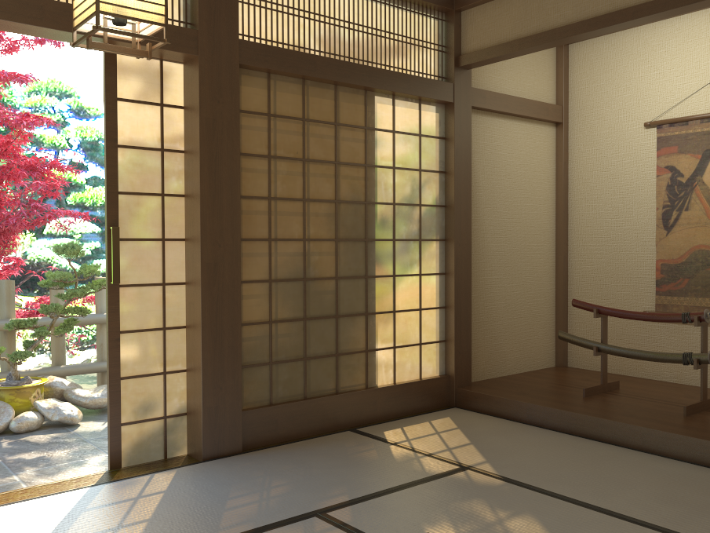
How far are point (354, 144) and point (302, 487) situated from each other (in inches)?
88.7

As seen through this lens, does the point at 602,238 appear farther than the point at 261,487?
Yes

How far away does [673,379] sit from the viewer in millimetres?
5339

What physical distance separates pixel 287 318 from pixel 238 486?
45.9 inches

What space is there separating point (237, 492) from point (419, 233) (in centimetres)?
236

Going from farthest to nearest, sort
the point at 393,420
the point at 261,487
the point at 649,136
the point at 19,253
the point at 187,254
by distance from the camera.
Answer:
the point at 19,253, the point at 649,136, the point at 393,420, the point at 187,254, the point at 261,487

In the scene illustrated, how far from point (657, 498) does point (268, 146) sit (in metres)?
2.79

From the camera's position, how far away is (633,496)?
10.8ft

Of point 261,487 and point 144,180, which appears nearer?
point 261,487

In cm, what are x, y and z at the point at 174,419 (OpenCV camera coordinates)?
(-103, 87, 394)

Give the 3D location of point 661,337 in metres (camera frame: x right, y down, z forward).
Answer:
(2.36, 0.54, 5.40)

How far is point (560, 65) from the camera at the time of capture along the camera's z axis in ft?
19.5

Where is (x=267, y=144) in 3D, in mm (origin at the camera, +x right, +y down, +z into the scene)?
(-524, -732, 4174)

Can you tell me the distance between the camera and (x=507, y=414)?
4.79 m

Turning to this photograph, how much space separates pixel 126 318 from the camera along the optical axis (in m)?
3.75

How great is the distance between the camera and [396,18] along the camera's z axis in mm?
4819

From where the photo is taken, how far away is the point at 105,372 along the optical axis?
20.5 ft

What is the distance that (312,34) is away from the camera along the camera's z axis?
4.37 meters

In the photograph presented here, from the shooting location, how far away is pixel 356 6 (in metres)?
4.59

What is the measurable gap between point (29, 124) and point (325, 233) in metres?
3.43

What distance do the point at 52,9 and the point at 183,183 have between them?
1102 millimetres

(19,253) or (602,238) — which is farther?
(19,253)

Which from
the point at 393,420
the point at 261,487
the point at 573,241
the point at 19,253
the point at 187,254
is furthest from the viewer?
the point at 19,253
